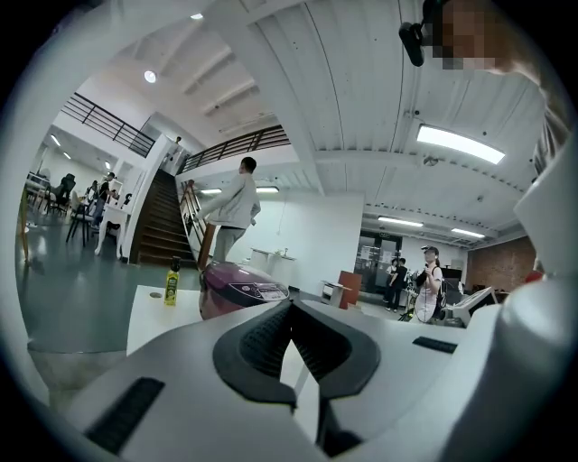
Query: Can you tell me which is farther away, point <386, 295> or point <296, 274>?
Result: point <386, 295>
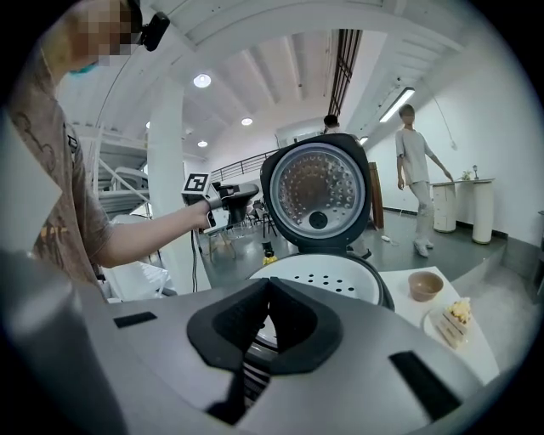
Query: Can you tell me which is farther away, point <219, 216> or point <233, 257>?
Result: point <233, 257>
